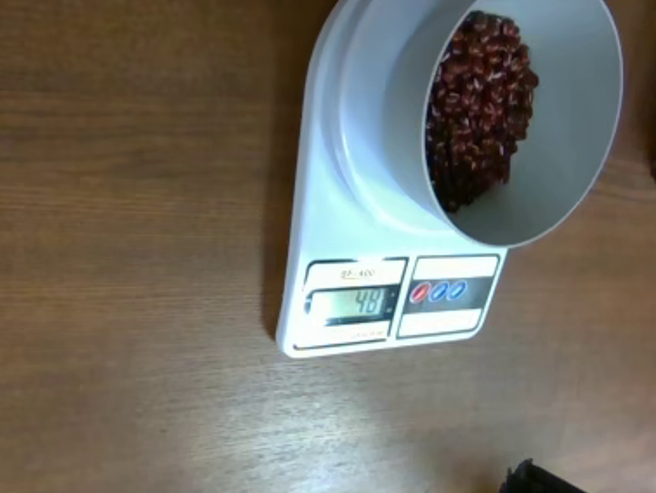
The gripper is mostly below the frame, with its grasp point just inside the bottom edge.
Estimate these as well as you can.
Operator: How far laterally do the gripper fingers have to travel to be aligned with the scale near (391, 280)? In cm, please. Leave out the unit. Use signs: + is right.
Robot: 8.5
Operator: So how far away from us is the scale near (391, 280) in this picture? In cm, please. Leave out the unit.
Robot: 33.1
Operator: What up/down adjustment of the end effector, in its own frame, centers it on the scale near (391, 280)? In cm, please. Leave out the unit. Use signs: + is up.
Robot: -6.7
